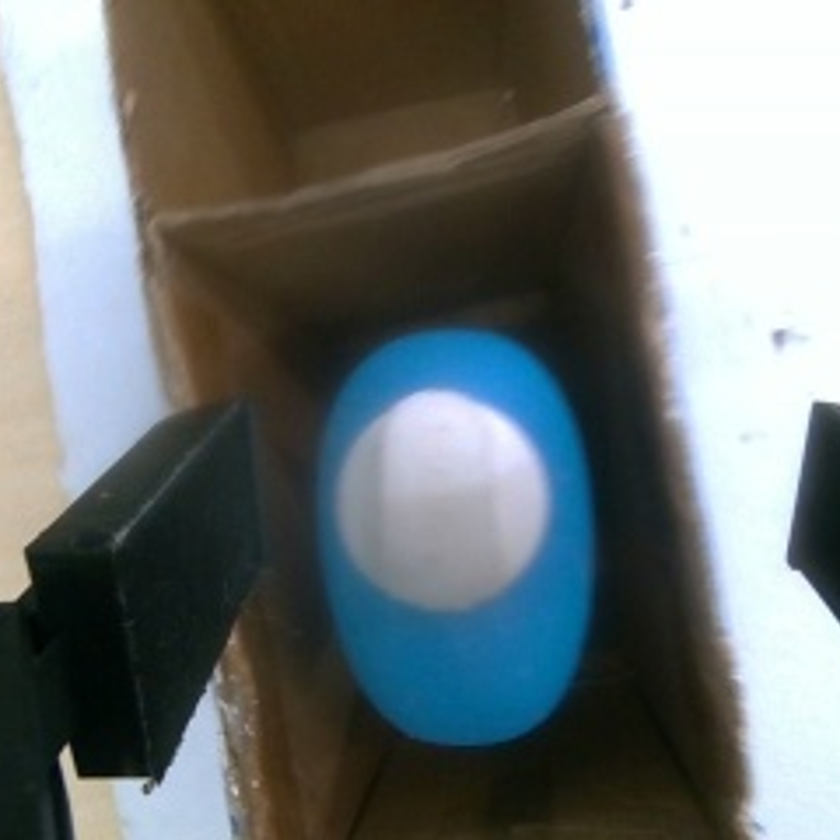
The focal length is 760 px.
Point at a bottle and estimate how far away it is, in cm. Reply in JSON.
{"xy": [467, 579], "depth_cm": 11.5}
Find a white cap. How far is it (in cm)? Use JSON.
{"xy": [442, 498], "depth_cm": 11.2}
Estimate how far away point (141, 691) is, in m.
0.071
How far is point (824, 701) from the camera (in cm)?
29.1
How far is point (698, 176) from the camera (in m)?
0.310
